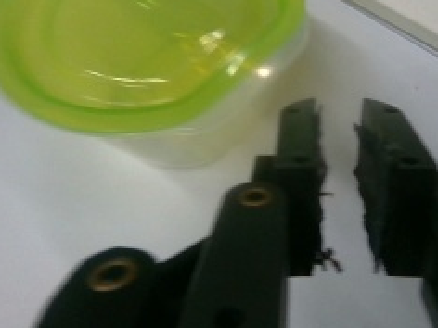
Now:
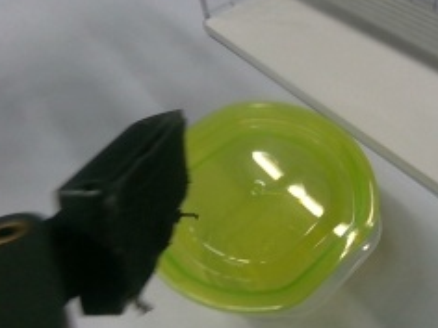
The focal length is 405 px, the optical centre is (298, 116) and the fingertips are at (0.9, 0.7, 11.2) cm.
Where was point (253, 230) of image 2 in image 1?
[139, 48]
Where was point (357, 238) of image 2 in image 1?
[274, 42]
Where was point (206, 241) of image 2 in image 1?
[82, 64]
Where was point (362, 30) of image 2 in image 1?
out of view
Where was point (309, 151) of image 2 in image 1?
out of view
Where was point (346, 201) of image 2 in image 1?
[264, 6]
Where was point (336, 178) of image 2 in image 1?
out of view
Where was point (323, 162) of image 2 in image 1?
out of view
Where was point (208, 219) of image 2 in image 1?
[84, 42]
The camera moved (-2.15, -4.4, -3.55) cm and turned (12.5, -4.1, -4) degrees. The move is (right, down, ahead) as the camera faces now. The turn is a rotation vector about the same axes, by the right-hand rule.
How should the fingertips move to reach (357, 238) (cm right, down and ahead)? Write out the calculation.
Match in image 1: (274, 42)
Lens distortion: small
Without the rotation = (274, 42) rotated by (-12.5, 4.1, 4) degrees = (305, 131)
Parallax in y = 131 − 238 = -107 px
Pixels from centre = 131 − 116 = 15 px
Depth = (focal length × move down − pixels from centre × move ahead) / parallax = (405 × (-4.4) − 15 × (-3.55)) / (-107) = (-1782 − (-53.25)) / (-107) = -1728.75 / (-107) = 16.2 cm
Right of the camera = (x − centre x) × depth / focal length = (357 − 298) × 16.2 / 405 = 2.4 cm
Down from the camera = (y − centre y) × depth / focal length = (238 − 116) × 16.2 / 405 = 4.9 cm
From the fingertips = (right, down, depth) − fingertips = (2.4, 4.9, 16.2) − (0.9, 0.7, 11.2) = (1.5, 4.2, 5.0) cm
Between the fingers? no
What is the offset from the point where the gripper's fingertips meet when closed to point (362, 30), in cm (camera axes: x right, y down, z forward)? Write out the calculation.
Match in image 1: out of view, so can't triangulate
Depth ≈ 34.1 cm
Right of the camera = (x − centre x) × depth / focal length = (362 − 298) × 34.1 / 405 = 5.4 cm
Down from the camera = (y − centre y) × depth / focal length = (30 − 116) × 34.1 / 405 = -7.2 cm
From the fingertips = (right, down, depth) − fingertips = (5.4, -7.2, 34.1) − (0.9, 0.7, 11.2) = (4.5, -7.9, 22.9) cm
Between the fingers? no
